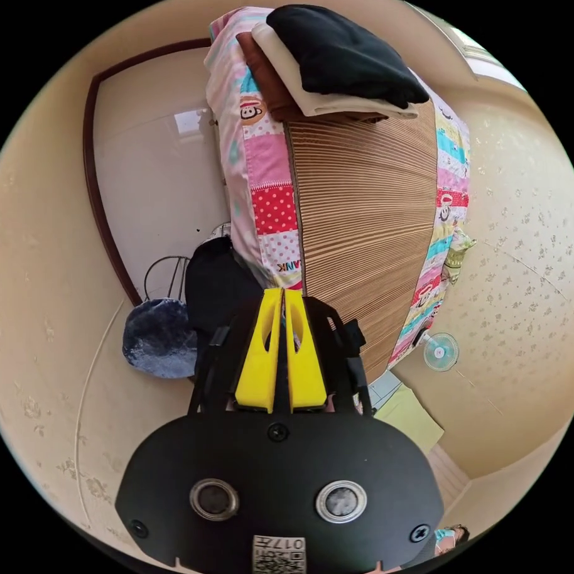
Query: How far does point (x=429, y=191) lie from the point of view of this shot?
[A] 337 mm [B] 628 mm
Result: [B] 628 mm
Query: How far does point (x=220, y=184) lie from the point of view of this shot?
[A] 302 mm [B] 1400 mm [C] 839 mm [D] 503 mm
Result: [C] 839 mm
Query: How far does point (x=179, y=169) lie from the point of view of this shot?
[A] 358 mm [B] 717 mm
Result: [B] 717 mm
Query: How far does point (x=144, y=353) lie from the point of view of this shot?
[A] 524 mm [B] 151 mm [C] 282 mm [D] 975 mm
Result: [A] 524 mm
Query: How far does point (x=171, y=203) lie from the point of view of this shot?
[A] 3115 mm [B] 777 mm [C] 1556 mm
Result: [B] 777 mm
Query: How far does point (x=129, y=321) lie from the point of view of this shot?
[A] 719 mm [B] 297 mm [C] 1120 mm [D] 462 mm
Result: [D] 462 mm
